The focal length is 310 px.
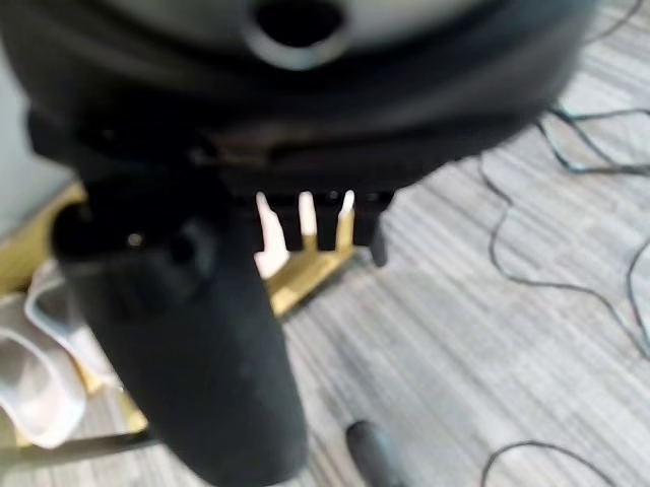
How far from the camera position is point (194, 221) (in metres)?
0.063

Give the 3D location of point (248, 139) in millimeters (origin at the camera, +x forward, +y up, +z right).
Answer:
(54, 20, -14)

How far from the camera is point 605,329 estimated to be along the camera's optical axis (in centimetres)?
47.0

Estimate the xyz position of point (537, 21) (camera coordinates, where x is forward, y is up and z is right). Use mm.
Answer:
(43, 32, 30)

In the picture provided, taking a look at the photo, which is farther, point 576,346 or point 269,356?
point 576,346

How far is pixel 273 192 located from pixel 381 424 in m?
0.545

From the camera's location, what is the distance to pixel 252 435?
0.090 metres

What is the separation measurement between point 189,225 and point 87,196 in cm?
2.3

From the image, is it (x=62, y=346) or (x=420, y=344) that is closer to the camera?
(x=62, y=346)

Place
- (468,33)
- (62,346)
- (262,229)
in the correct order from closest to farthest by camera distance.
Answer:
1. (468,33)
2. (262,229)
3. (62,346)

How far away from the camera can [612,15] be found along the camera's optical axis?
646mm

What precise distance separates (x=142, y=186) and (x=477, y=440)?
575 millimetres

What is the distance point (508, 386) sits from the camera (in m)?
0.482

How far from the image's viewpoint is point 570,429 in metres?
0.443

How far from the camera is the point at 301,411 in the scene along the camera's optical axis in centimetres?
11.1

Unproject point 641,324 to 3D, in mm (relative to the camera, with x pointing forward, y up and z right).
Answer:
(459, -110, 480)

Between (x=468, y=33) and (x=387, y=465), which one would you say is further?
(x=387, y=465)

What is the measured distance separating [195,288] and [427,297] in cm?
54.6

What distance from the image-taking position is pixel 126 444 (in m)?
0.477

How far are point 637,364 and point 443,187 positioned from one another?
0.413m

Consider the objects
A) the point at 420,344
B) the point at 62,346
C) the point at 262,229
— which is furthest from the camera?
the point at 420,344

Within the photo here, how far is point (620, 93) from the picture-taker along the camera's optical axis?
584 millimetres
